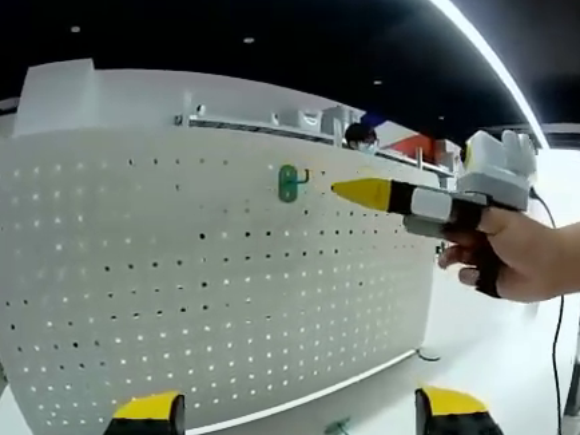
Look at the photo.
Question: distance from camera to point column 126, row 341? Round it. Tell me briefly.
Answer: The camera is 0.24 m from point column 126, row 341.

Question: Checking: how far is the green hook from my camera right now? Round it. Tell me briefly.
Answer: About 0.34 m.

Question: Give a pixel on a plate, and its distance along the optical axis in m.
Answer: I don't see the plate anywhere in the frame.

